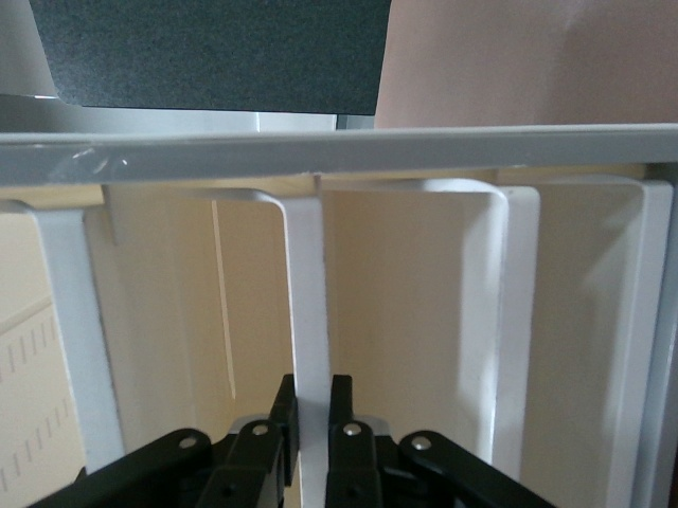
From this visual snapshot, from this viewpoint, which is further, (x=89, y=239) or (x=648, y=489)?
(x=648, y=489)

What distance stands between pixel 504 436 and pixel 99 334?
13.7 cm

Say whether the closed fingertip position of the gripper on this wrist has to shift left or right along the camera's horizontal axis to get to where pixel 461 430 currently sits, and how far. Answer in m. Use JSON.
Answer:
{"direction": "right", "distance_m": 0.058}

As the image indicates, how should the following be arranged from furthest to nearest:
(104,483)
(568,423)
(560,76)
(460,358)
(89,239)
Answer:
1. (560,76)
2. (568,423)
3. (460,358)
4. (89,239)
5. (104,483)

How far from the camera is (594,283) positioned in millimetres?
176

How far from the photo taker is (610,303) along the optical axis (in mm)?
172

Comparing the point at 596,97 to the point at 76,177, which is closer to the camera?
the point at 76,177

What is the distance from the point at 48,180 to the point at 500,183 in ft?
0.429

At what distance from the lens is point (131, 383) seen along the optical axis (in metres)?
0.135

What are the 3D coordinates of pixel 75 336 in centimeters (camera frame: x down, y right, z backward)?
(2.3, -7.7, -11.8)

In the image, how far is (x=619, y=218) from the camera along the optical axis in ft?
0.530

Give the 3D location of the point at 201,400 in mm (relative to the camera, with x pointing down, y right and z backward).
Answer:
(70, -69, -202)

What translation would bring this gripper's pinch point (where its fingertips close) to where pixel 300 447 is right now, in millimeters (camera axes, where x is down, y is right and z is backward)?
(3, -4, 24)

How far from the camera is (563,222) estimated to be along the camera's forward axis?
0.170m

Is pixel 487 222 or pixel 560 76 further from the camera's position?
pixel 560 76

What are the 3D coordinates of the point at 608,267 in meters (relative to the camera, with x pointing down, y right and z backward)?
(0.004, 0.111, -0.169)

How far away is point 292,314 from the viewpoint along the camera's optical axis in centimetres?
13.0

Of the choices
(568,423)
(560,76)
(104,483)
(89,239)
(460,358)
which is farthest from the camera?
(560,76)

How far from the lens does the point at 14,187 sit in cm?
10.7

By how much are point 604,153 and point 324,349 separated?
0.115 meters

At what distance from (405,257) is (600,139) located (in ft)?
0.295

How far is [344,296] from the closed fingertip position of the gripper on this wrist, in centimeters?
6.9

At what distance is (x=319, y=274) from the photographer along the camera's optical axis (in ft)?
0.414

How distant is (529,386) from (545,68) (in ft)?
0.612

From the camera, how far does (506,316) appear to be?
135mm

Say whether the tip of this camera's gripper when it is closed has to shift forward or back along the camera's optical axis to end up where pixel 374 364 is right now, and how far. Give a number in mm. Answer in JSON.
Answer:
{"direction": "forward", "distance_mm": 57}

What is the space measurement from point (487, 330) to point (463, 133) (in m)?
0.067
